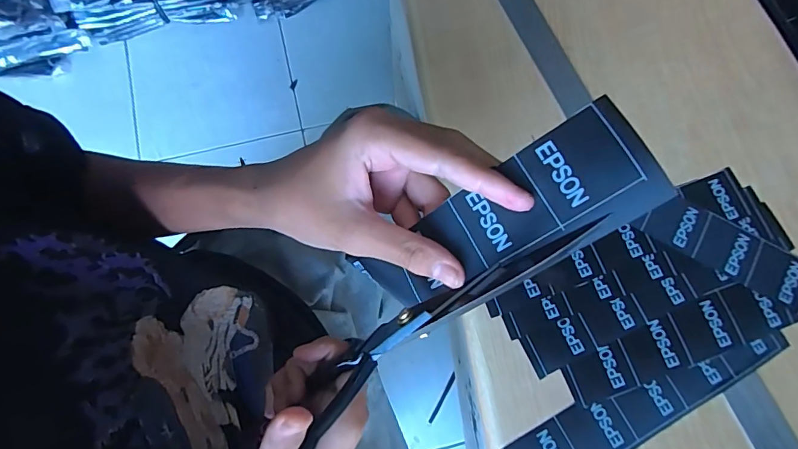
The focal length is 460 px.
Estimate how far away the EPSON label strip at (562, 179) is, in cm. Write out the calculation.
Edge pixels: (402, 303), (643, 141)
Actual size ≈ 14.1 cm
Size in pixels = √((643 - 402)² + (303 - 141)²) = 290 px
Distance from the camera = focal length × actual size / size in pixels = 460 × 14.1 / 290 = 22.4 cm
